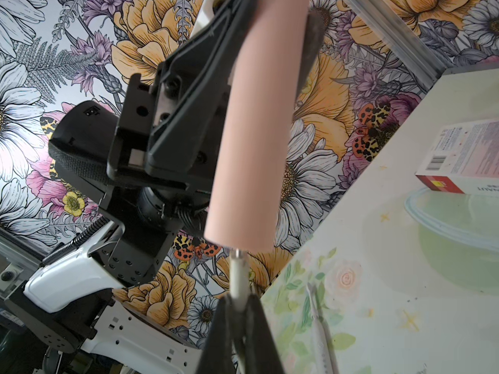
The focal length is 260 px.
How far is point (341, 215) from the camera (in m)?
0.607
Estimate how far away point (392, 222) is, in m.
0.469
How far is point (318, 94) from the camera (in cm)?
66.8
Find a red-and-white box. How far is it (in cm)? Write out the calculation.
Position in the image: (486, 157)
Edge pixels: (486, 195), (488, 119)
Span in the image = √((488 - 486)² + (195 - 119)²) = 76 px
Actual span ≈ 10.6 cm
Distance = focal length × actual span / span in the image = 260 × 10.6 / 76 = 36.3 cm
